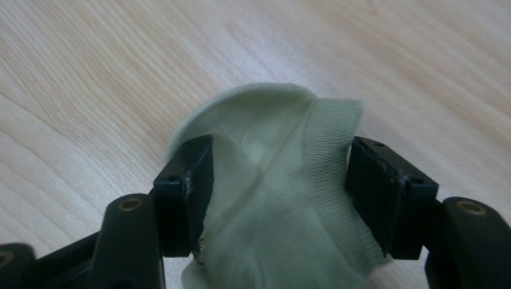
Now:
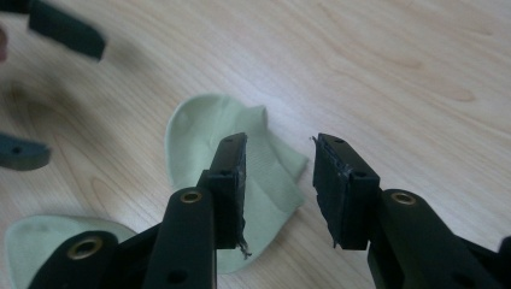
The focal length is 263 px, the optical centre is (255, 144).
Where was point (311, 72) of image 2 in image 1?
out of view
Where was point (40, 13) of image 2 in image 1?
moved
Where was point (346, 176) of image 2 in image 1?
on the gripper
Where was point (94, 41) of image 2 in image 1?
moved
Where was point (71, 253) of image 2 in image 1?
on the gripper
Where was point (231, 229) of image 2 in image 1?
on the gripper
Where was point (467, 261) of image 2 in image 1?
on the gripper
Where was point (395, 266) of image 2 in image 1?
on the gripper
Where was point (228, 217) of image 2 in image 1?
on the gripper
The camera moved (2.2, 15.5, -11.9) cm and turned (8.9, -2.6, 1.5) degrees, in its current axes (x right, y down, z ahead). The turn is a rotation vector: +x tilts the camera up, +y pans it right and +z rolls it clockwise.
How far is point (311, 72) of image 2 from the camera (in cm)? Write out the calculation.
Same point in image 1: out of view, so can't triangulate
Estimated depth ≈ 20.1 cm
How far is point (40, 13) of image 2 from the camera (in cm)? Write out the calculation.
Same point in image 1: it moved, so can't triangulate
Estimated depth ≈ 14.8 cm
